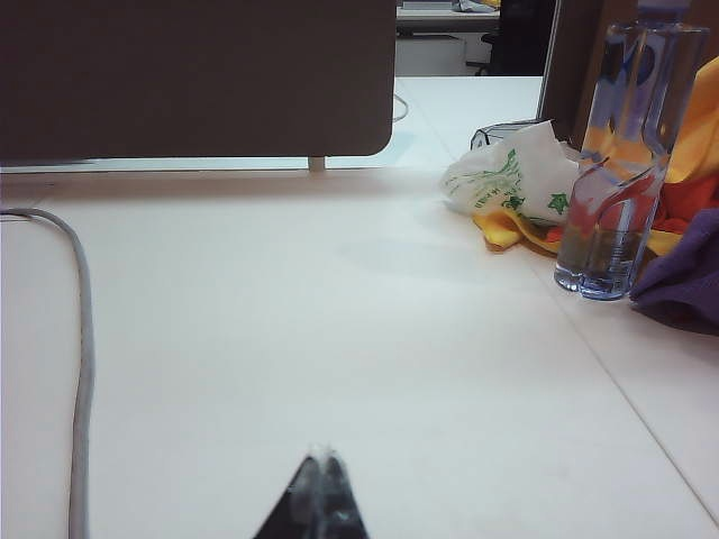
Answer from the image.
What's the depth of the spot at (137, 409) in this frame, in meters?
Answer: 0.315 meters
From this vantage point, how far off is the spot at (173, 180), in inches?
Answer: 26.2 inches
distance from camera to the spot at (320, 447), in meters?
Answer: 0.292 meters
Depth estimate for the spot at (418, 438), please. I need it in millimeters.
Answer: 299 millimeters
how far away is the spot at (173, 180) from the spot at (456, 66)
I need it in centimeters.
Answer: 387.3 centimeters
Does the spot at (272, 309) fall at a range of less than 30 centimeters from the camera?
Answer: No
